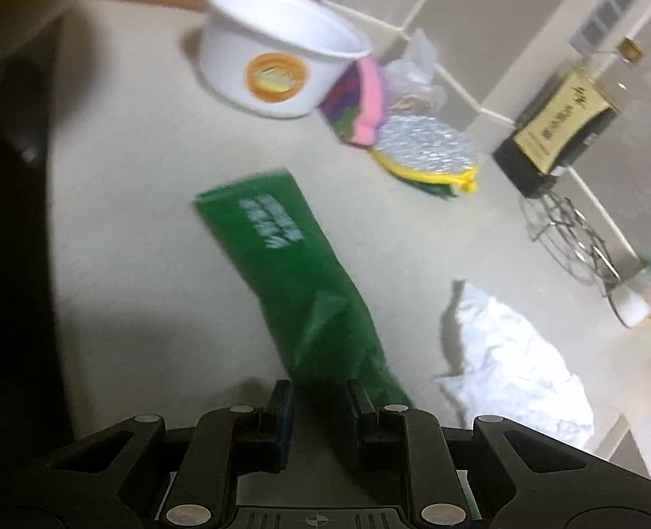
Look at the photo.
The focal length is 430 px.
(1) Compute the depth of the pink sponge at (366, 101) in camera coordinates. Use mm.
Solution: About 349 mm.
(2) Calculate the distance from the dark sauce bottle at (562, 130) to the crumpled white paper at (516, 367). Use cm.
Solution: roughly 35.2 cm
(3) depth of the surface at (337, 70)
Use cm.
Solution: The surface at (337, 70) sits about 31.8 cm away.
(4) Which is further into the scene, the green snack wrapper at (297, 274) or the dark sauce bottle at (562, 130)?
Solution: The dark sauce bottle, by depth.
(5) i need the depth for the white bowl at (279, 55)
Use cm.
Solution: 28.4 cm or so.
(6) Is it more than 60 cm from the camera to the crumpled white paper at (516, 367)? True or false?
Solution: False
